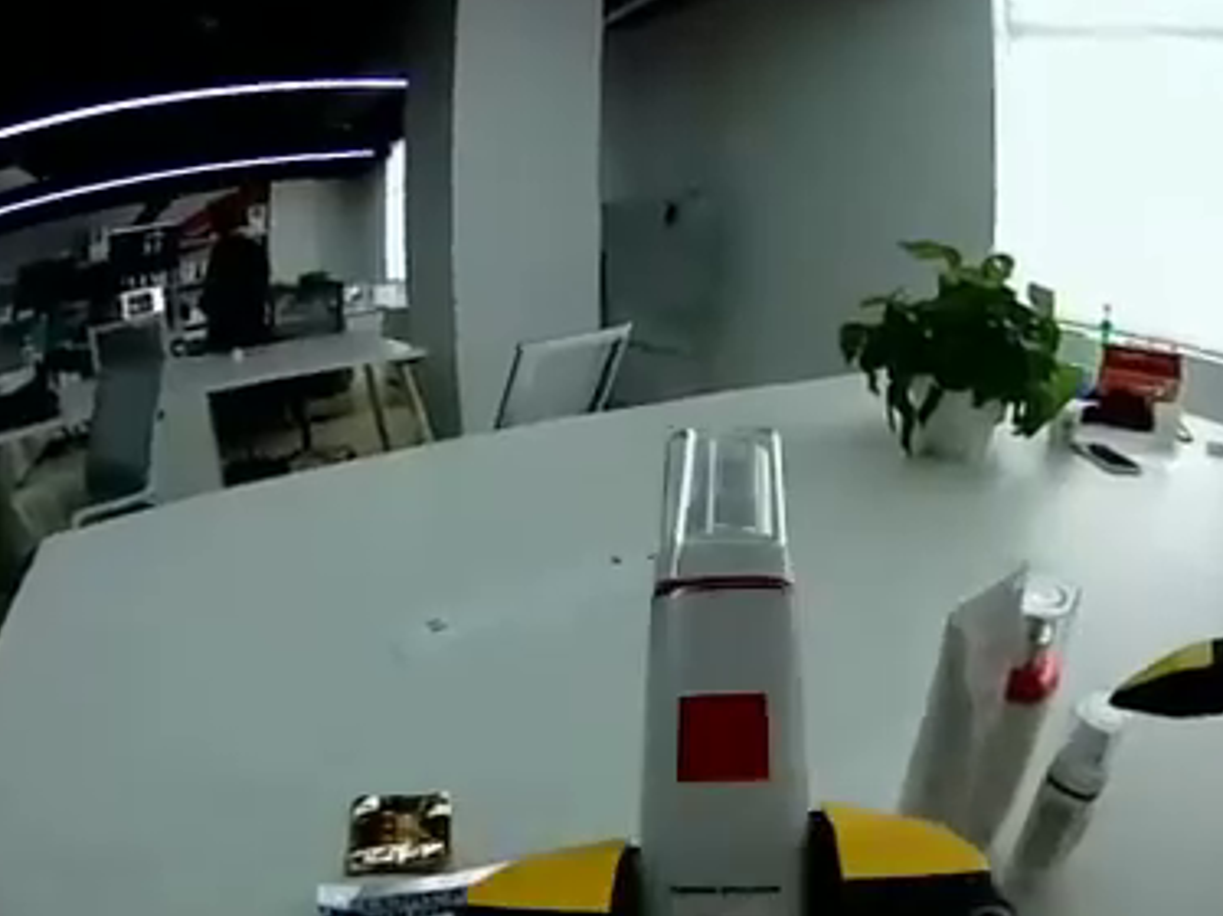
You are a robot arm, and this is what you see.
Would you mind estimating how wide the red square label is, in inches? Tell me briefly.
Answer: About 0.6 inches, judging by the image.
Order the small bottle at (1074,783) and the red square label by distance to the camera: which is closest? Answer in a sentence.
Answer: That's the red square label.
